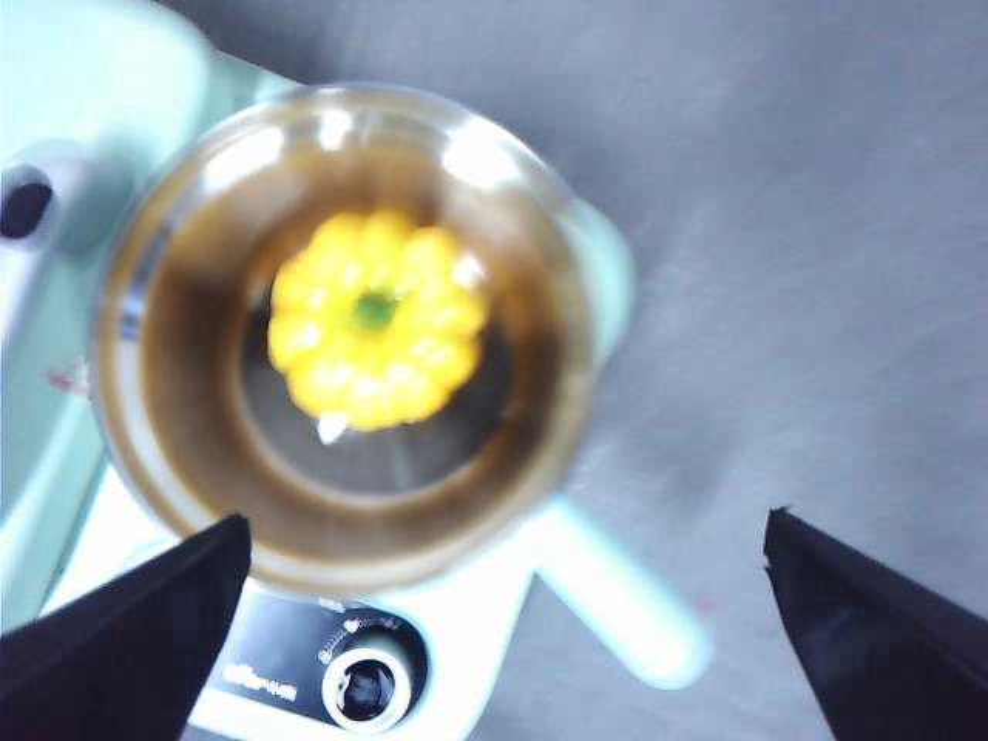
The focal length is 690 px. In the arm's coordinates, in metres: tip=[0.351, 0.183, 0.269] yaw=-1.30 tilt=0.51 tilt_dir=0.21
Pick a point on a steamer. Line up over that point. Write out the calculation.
Steamer: at (539, 446)
Spot straight below the gripper: (495, 504)
Error right in the picture ≈ 0.014 m
Error up in the picture ≈ 0.019 m
Picture right, in the arm's axes = (cos(yaw), sin(yaw)) = (cos(-1.30), sin(-1.30)) = (0.267, -0.964)
Picture up, in the arm's axes = (-sin(yaw), cos(yaw)) = (0.964, 0.267)
Move = error right · picture right + error up · picture up = 0.014 · (0.267, -0.964) + 0.019 · (0.964, 0.267) = (0.022, -0.008) m
Target = tip + move = (0.351, 0.183) + (0.022, -0.008) = (0.373, 0.175) m
Distance to move = √(0.022² + (-0.008)²) = 0.023 m
Lined up to begin with (within 0.02 m)? 0.023 ≥ 0.02, so no
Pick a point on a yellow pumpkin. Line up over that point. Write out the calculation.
Yellow pumpkin: at (375, 315)
Spot straight below the gripper: (495, 504)
Error right in the picture ≈ -0.044 m
Error up in the picture ≈ 0.065 m
Picture right, in the arm's axes = (cos(yaw), sin(yaw)) = (cos(-1.30), sin(-1.30)) = (0.267, -0.964)
Picture up, in the arm's axes = (-sin(yaw), cos(yaw)) = (0.964, 0.267)
Move = error right · picture right + error up · picture up = -0.044 · (0.267, -0.964) + 0.065 · (0.964, 0.267) = (0.051, 0.060) m
Target = tip + move = (0.351, 0.183) + (0.051, 0.060) = (0.402, 0.243) m
Distance to move = √(0.051² + 0.060²) = 0.079 m
Lined up to begin with (within 0.02 m)? 0.079 ≥ 0.02, so no
